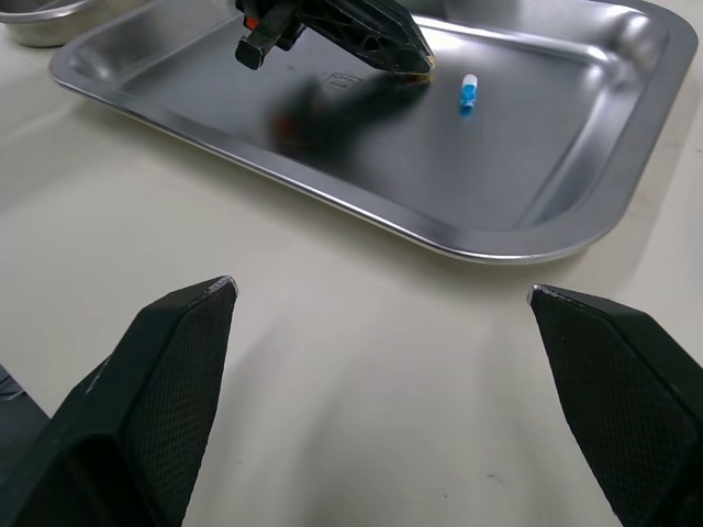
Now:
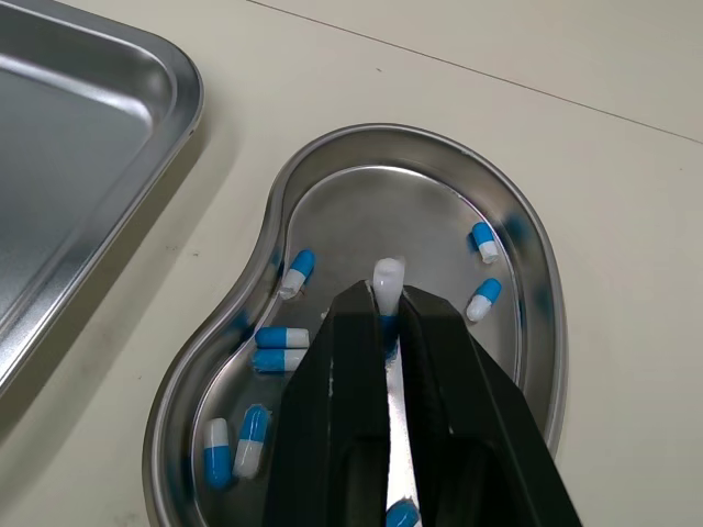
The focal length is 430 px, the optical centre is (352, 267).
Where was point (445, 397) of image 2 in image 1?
on the gripper
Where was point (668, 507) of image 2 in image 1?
out of view
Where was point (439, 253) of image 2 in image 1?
out of view
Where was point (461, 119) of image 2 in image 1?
out of view
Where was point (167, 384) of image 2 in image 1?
out of view
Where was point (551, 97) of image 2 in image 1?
out of view
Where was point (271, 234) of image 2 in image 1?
out of view
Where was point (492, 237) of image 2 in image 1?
out of view
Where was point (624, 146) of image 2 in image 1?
out of view
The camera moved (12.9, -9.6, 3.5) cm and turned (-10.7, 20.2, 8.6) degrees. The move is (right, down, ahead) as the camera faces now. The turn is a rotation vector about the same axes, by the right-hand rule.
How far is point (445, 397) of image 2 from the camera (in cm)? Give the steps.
In image 1: it moves with the camera, so can't triangulate
Estimated depth ≈ 6.2 cm
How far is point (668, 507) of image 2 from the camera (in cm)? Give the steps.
In image 1: out of view, so can't triangulate
Estimated depth ≈ 14.1 cm
